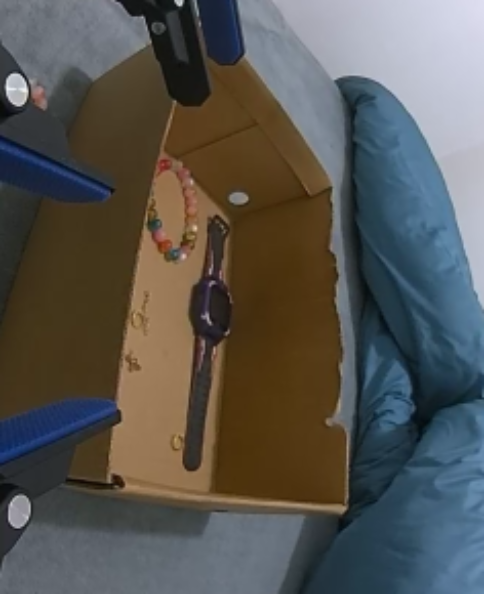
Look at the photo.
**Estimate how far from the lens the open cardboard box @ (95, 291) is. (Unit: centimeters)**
17.5 centimeters.

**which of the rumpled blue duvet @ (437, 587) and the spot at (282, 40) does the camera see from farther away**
The spot at (282, 40).

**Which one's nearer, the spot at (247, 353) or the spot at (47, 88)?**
The spot at (47, 88).

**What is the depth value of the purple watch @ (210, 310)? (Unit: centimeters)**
37.3 centimeters.

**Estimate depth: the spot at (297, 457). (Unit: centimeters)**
32.4 centimeters.

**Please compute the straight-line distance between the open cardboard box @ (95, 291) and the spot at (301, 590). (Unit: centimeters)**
42.8 centimeters.

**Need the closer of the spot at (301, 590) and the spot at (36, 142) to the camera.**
The spot at (36, 142).

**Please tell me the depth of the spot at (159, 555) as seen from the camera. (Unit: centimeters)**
28.0 centimeters.

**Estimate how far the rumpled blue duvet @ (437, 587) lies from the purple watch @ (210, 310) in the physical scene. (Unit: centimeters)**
32.5 centimeters.

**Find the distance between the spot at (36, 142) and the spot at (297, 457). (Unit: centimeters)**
29.8 centimeters.

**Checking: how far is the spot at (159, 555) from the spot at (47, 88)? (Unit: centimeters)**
34.2 centimeters.

